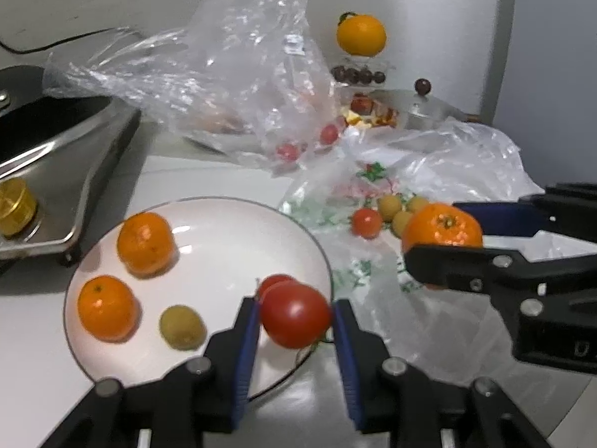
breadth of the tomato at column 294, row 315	2.6 centimetres
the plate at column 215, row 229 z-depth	24.5 centimetres
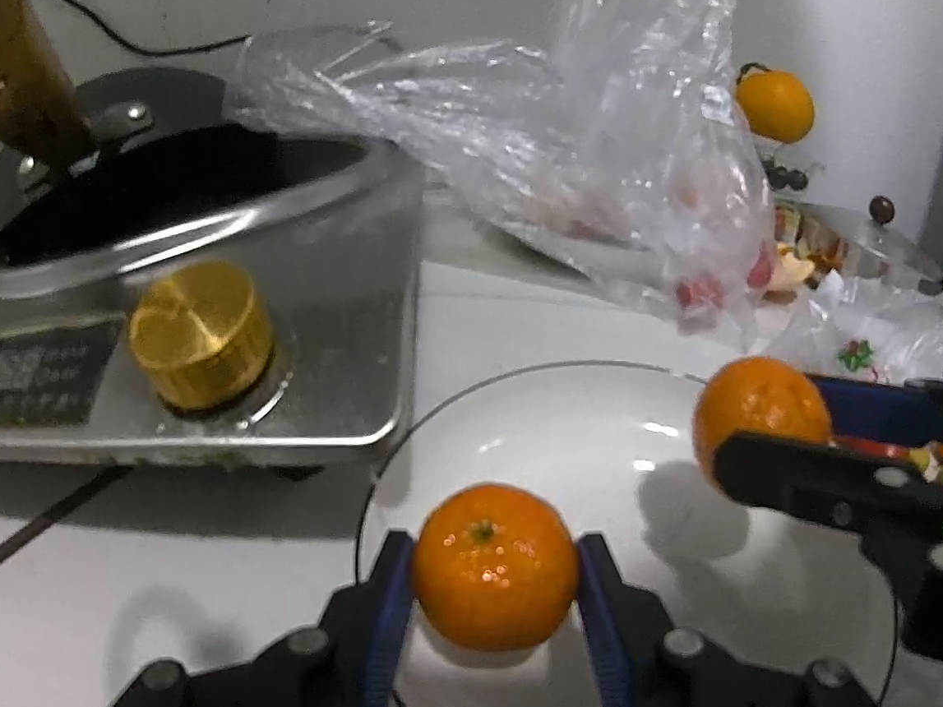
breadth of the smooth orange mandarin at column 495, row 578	3.7 centimetres
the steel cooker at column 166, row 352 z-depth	10.5 centimetres
